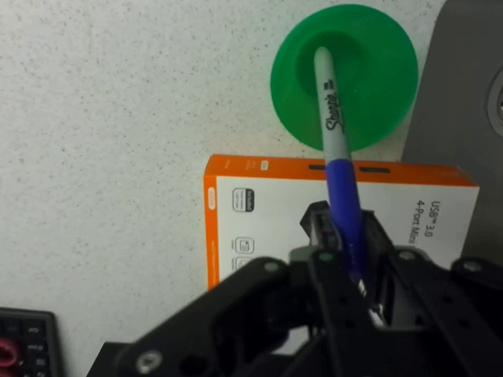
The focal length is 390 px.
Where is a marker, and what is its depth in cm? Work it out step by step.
Location: (340, 173)
Opposite edges: (326, 166), (351, 162)
Apparent size = √((351 − 326)² + (166 − 162)²) = 25 px
True size ≈ 1.1 cm
Depth = focal length × true size ÷ apparent size = 390 × 1.1 ÷ 25 = 17.2 cm
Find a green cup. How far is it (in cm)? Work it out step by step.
Location: (366, 40)
Opposite edges: (271, 77), (417, 77)
Apparent size = 417 − 271 = 146 px
True size ≈ 7.7 cm
Depth = focal length × true size ÷ apparent size = 390 × 7.7 ÷ 146 = 20.6 cm
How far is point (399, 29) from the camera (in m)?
0.192
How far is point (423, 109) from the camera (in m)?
0.293
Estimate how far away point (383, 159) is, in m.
0.312
